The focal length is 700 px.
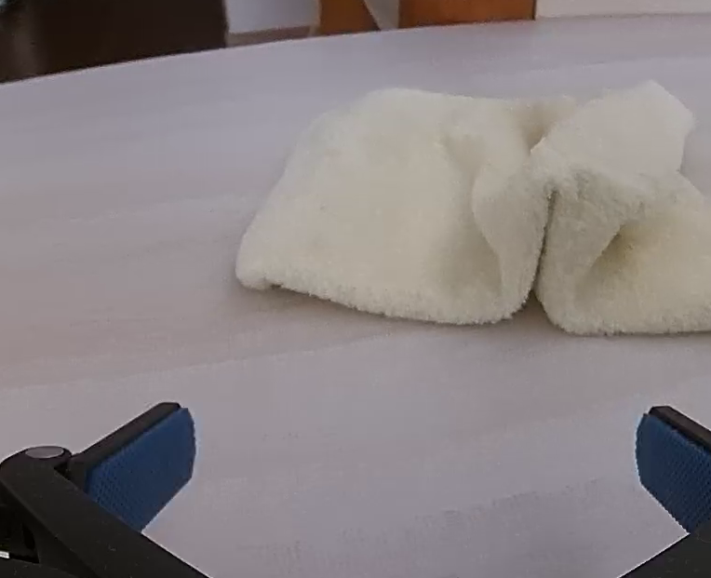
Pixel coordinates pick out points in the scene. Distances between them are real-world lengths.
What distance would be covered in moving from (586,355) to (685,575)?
6.35 inches

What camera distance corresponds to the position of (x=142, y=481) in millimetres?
124

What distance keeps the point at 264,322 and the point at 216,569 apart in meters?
0.09

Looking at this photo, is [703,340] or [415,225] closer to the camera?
[703,340]

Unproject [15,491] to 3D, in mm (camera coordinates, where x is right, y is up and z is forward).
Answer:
(-48, -29, 86)

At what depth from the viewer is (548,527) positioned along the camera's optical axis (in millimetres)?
173

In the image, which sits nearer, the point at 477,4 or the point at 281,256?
the point at 281,256

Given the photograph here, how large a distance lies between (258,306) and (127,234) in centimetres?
7.6

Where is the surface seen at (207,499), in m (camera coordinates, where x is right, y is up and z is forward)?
(-0.041, -0.058, 0.185)

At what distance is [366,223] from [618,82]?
202mm

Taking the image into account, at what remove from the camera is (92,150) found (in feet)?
1.10

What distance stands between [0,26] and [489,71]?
8.848 feet

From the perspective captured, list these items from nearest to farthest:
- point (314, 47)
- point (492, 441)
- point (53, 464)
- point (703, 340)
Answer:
1. point (53, 464)
2. point (492, 441)
3. point (703, 340)
4. point (314, 47)

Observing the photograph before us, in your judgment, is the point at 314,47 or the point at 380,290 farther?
the point at 314,47

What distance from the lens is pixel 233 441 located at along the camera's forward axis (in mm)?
200

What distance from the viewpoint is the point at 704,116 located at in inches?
13.39

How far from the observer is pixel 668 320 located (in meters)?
0.22

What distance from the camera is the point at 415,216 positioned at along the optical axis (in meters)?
0.28

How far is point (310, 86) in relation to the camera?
1.239 feet

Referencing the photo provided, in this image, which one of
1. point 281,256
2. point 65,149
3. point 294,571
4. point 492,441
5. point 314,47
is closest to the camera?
point 294,571

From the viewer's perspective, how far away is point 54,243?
277 millimetres

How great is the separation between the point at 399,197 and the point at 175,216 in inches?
3.73

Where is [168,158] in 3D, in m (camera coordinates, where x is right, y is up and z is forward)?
(-0.091, 0.062, 0.325)
